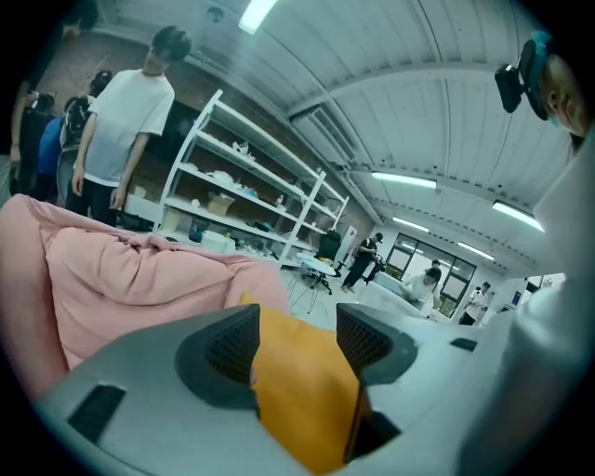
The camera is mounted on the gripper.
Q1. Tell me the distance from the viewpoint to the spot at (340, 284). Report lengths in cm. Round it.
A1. 351 centimetres

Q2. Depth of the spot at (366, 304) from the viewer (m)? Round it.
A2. 0.95 metres

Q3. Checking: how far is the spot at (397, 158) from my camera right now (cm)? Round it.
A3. 209 centimetres

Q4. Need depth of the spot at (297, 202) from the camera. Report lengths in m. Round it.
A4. 2.97 metres

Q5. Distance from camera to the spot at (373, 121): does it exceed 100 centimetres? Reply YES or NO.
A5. YES

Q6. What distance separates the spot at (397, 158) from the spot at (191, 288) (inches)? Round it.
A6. 124 inches

